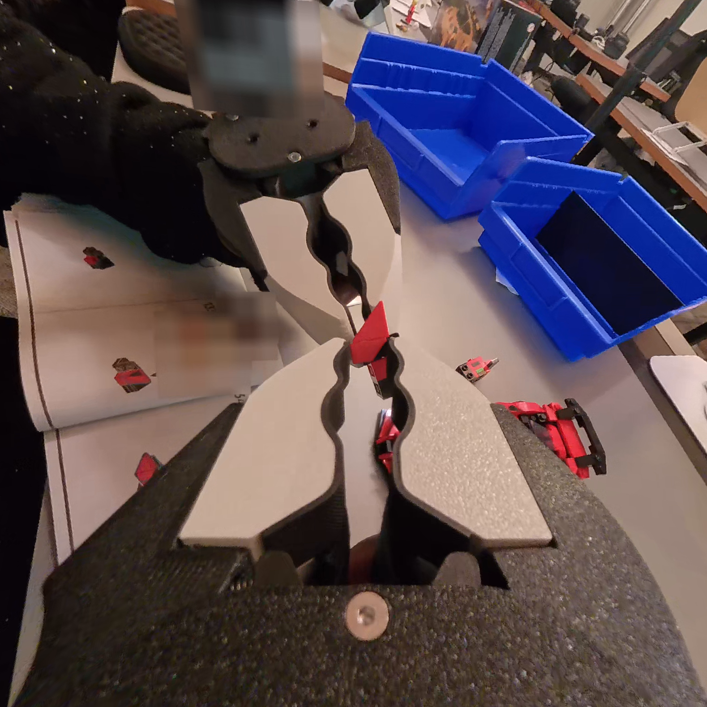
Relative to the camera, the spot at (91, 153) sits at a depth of 23.5 cm.
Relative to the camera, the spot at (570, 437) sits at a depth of 28.3 cm.
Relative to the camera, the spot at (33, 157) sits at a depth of 24.3 cm.
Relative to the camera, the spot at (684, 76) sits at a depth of 265.9 cm.
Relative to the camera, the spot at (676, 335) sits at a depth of 53.1 cm.
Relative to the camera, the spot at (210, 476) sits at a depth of 7.5 cm.
